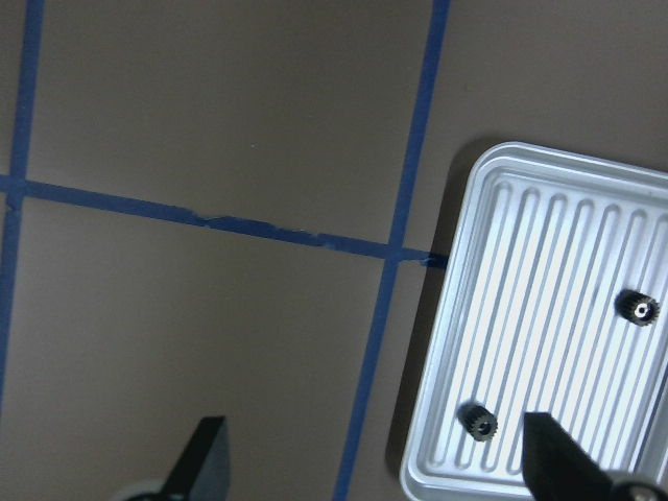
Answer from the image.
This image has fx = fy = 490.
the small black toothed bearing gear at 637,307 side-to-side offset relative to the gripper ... 196mm to the right
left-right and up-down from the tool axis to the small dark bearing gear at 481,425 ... 91mm to the right, 87mm down
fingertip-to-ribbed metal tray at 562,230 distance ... 235mm
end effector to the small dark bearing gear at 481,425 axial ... 177mm
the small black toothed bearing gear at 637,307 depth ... 336mm
